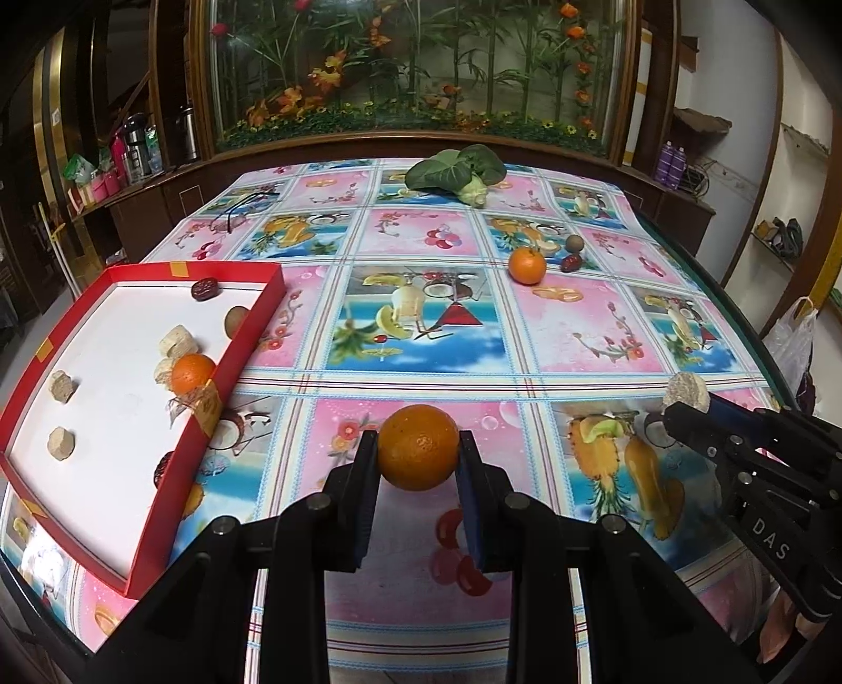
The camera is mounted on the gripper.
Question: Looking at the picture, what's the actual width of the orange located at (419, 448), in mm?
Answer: 27 mm

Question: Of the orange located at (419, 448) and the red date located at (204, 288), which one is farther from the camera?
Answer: The red date

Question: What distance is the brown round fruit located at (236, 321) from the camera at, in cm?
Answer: 20.5 cm

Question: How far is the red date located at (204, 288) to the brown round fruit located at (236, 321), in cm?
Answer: 7.9 cm

